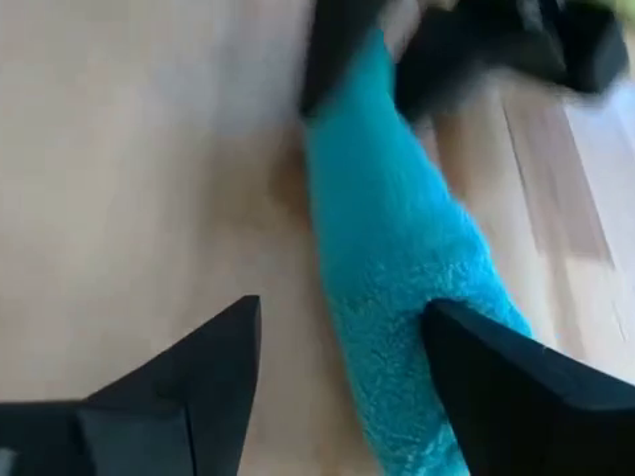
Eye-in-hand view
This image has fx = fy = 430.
Side of the teal blue towel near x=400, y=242 with respect to the end effector: left or right?
A. right B. left
A
Forward gap along the gripper's axis between gripper tips and the teal blue towel? Report lengths in centimetres.
0.8 centimetres
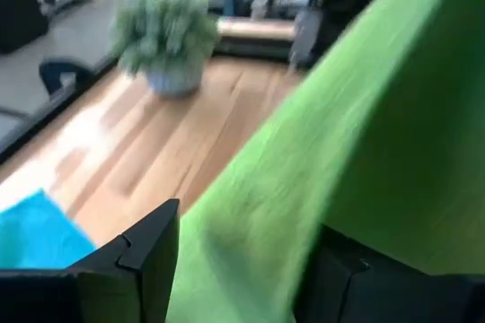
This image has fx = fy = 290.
Side of the cloth near x=28, y=238 with respect to the end effector: left or right?
A. right B. left
B
Forward gap along the gripper's axis between gripper tips and the cloth near x=28, y=238?
A. 14.3 centimetres B. 6.7 centimetres
A
